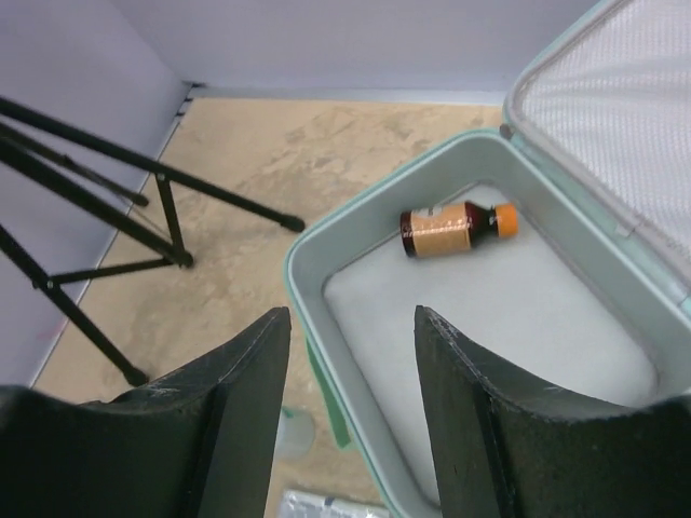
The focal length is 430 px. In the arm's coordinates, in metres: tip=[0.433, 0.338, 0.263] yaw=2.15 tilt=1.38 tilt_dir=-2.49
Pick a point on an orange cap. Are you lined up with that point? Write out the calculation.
Orange cap: pixel (507, 216)
Spot straight below the gripper: (452, 416)
Offset right in the image: about 0.070 m
Offset up in the image: about 0.154 m
Image right, in the arm's axes = (cos(yaw), sin(yaw)) = (cos(2.15), sin(2.15)) = (-0.547, 0.837)
Image up, in the arm's axes = (-sin(yaw), cos(yaw)) = (-0.837, -0.547)
Move = offset right * image right + offset up * image up = 0.070 * (-0.547, 0.837) + 0.154 * (-0.837, -0.547) = (-0.167, -0.026) m
Target = tip + move = (0.433, 0.338) + (-0.167, -0.026) = (0.266, 0.312) m
Length of the move = sqrt((-0.167)^2 + (-0.026)^2) = 0.169 m
Lined up (within 0.02 m)? 0.169 >= 0.02, so no
